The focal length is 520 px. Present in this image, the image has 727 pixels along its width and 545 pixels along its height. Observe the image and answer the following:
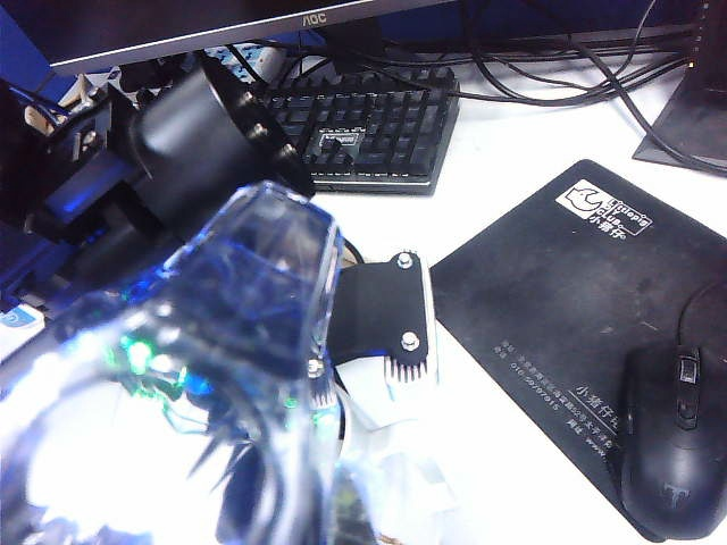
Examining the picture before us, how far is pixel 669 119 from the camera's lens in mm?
469

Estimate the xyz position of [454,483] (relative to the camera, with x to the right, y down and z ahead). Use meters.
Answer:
(0.057, 0.144, 0.351)

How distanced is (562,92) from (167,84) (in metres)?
0.501

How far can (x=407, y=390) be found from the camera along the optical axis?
0.215 metres

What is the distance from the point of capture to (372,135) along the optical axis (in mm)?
508

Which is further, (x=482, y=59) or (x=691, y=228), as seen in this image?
(x=482, y=59)

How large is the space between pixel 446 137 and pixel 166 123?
38.6 centimetres

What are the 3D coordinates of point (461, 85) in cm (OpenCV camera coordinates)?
(10.4, -20.9, 58.5)

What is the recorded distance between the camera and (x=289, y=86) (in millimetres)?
582

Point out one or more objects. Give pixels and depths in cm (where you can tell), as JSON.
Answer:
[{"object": "black keyboard", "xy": [364, 126], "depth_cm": 51.9}, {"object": "transparent plastic cup", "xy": [228, 342]}, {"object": "mug", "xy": [398, 483]}, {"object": "mouse", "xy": [670, 444], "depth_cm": 29.8}]

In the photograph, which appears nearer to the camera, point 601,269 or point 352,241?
point 601,269

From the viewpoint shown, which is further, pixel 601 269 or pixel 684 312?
pixel 601 269

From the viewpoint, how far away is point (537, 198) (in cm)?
46.8

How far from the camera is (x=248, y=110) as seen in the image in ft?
0.613

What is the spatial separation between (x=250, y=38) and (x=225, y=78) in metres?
0.353

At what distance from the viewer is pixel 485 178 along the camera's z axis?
19.61 inches

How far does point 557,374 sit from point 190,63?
0.587 m

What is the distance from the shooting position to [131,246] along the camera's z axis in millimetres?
184
